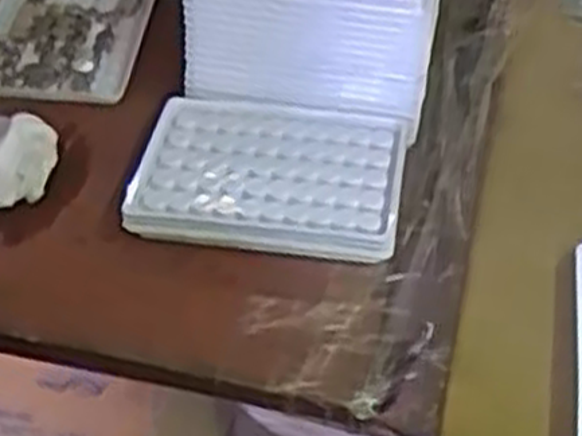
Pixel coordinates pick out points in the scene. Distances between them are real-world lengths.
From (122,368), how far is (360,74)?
0.191m

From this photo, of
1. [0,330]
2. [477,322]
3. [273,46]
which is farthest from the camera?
[273,46]

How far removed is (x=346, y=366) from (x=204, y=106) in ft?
0.559

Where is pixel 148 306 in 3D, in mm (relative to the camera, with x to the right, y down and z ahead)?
(-65, 40, 500)

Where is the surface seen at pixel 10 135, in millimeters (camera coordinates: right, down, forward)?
(-137, -41, 534)

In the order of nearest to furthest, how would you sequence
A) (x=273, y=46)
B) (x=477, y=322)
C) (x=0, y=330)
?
(x=477, y=322) < (x=0, y=330) < (x=273, y=46)

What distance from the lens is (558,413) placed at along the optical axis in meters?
0.403

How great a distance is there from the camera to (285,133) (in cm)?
55.6

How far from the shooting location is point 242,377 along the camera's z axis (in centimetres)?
47.6

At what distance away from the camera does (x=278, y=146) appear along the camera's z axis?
0.549 meters

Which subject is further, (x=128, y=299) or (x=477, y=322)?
(x=128, y=299)

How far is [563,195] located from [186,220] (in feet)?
0.581

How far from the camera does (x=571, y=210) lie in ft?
1.583

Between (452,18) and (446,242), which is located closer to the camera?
(446,242)

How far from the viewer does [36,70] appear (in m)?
0.604

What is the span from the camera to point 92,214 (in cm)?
53.6

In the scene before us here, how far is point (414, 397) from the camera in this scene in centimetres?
47.1

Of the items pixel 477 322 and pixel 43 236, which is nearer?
pixel 477 322

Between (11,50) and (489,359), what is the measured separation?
0.340 metres

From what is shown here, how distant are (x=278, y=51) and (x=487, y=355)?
0.202 m

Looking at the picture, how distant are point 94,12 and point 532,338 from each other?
35.0 centimetres

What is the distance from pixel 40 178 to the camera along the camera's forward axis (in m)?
0.548

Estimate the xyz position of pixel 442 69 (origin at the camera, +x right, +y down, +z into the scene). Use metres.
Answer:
(0.087, -0.086, 0.613)
